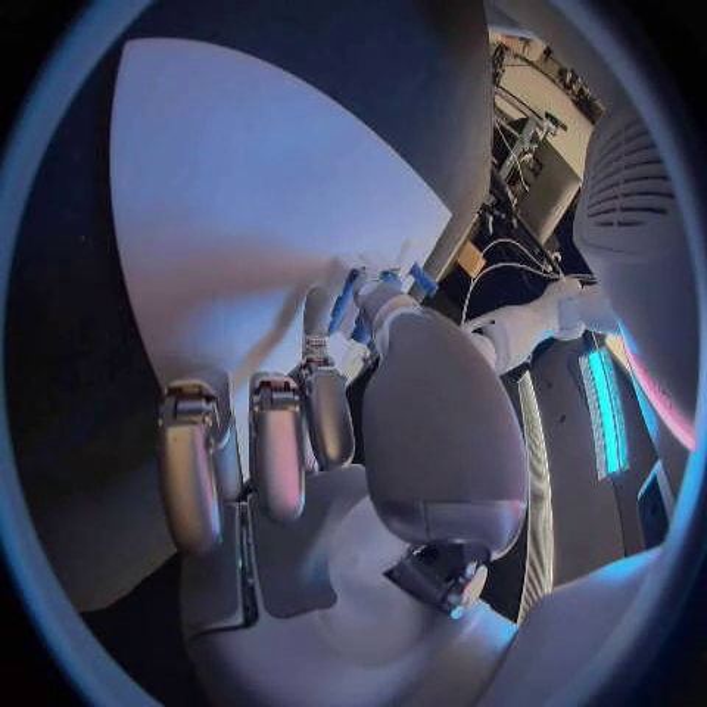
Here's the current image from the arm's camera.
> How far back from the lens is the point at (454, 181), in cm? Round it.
21 cm.
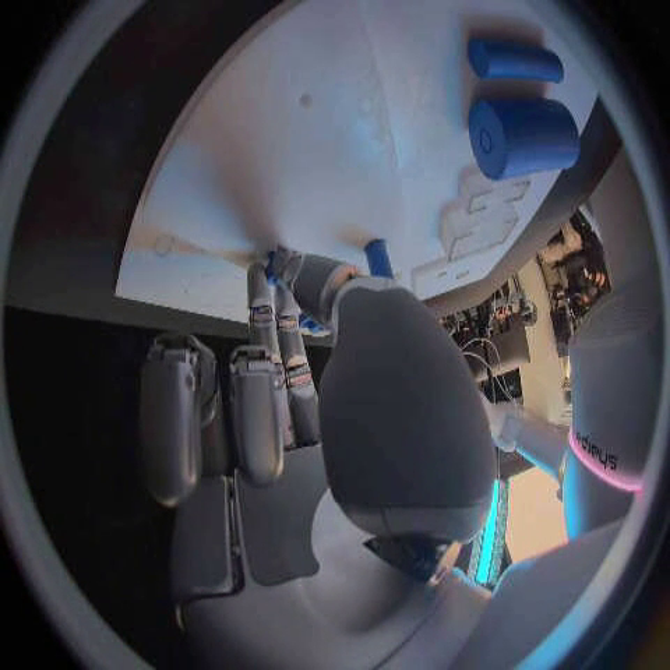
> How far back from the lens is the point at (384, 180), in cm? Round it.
9 cm.
